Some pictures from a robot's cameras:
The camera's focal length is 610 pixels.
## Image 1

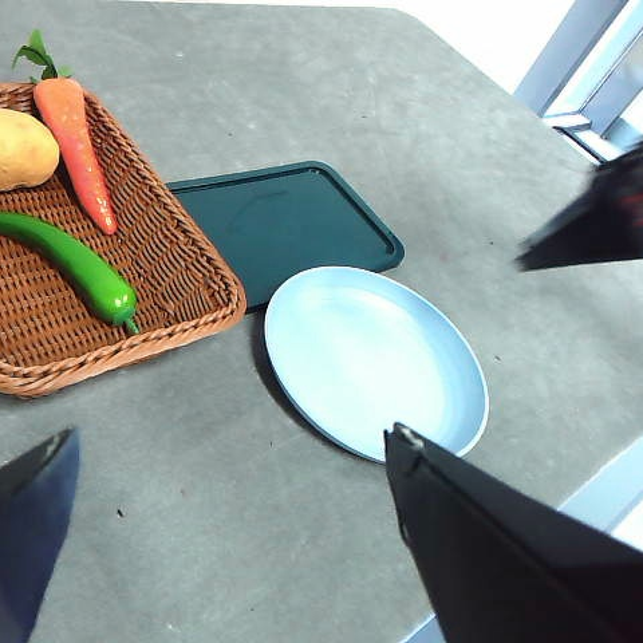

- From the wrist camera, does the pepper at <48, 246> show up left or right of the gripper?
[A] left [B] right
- [A]
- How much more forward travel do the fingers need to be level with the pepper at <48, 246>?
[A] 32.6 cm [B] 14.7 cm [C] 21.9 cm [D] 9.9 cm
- [A]
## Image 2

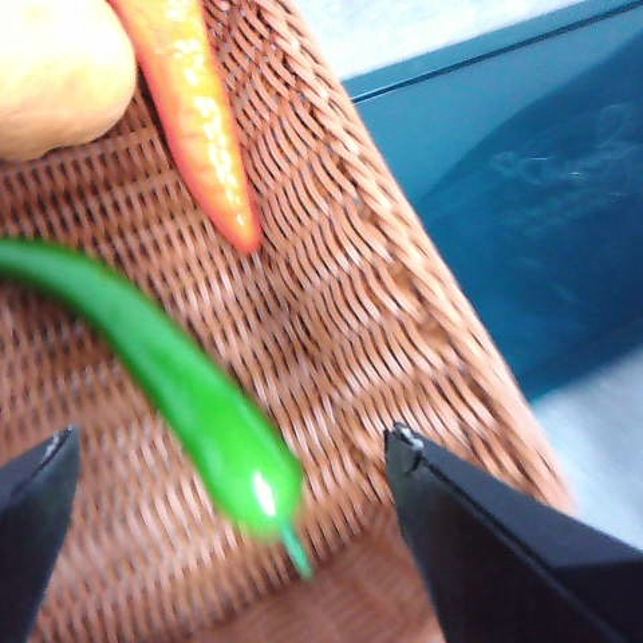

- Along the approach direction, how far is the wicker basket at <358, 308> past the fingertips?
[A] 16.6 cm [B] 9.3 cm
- [B]
